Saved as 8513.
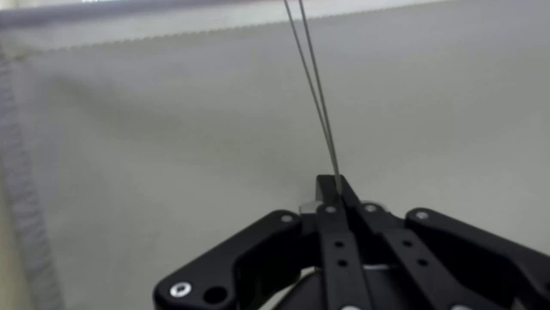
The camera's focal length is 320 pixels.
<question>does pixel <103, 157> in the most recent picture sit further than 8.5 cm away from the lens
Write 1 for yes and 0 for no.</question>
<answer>1</answer>
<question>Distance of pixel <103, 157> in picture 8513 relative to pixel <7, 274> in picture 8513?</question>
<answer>Roughly 5.9 cm.</answer>
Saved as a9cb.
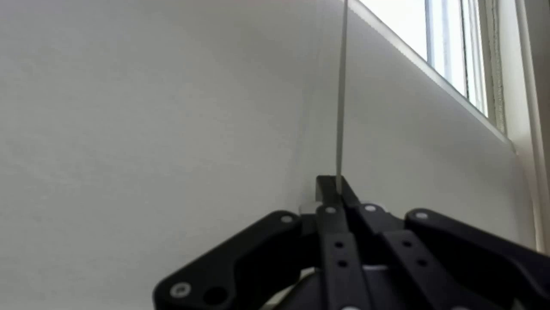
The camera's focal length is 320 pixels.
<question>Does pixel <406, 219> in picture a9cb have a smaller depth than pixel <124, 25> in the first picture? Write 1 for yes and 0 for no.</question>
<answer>1</answer>
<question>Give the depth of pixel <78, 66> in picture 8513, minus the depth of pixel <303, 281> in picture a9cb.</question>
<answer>6.1 cm.</answer>
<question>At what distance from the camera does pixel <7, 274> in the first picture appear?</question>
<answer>Roughly 12.9 cm.</answer>
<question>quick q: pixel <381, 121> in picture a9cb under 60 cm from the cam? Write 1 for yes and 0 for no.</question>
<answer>1</answer>
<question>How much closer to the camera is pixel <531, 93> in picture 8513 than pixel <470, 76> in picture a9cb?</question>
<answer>34.3 cm.</answer>
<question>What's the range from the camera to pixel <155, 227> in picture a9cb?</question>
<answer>Roughly 11.6 cm.</answer>
